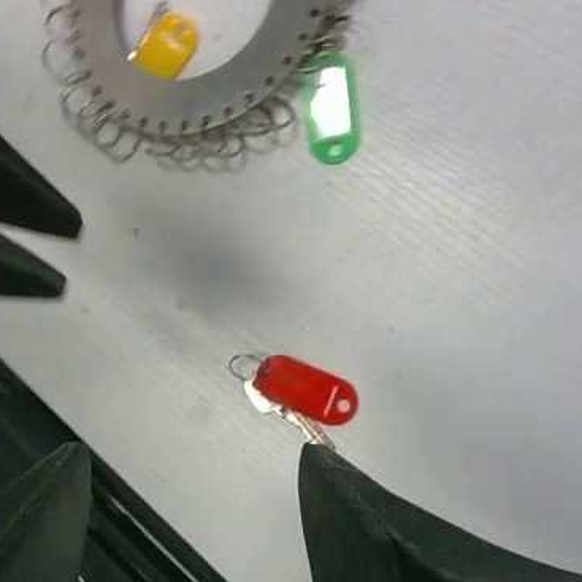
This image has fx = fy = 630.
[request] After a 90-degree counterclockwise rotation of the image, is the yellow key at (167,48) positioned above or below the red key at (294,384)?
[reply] below
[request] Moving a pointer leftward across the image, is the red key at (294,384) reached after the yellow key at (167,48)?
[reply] no
